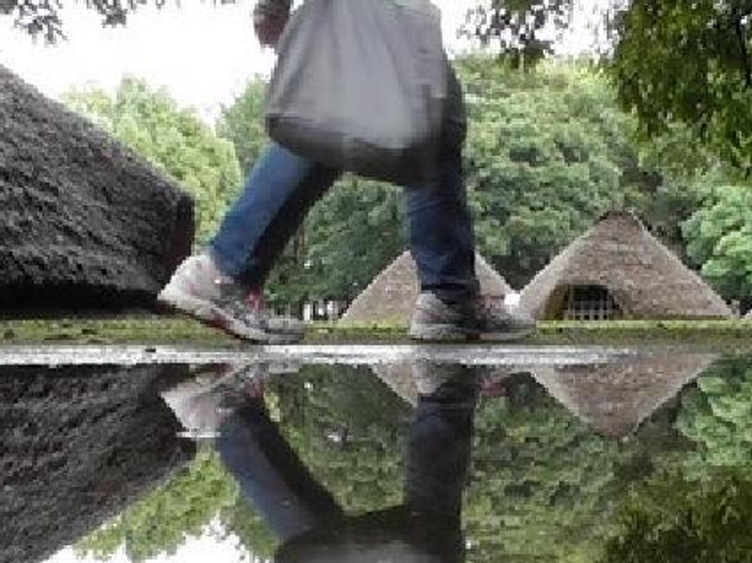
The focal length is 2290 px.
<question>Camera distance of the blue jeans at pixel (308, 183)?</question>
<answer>roughly 4.21m</answer>
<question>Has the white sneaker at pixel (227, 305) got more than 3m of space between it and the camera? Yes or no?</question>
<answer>yes</answer>
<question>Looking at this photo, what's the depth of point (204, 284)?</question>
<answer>roughly 4.33m</answer>
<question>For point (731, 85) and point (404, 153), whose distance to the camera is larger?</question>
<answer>point (731, 85)</answer>
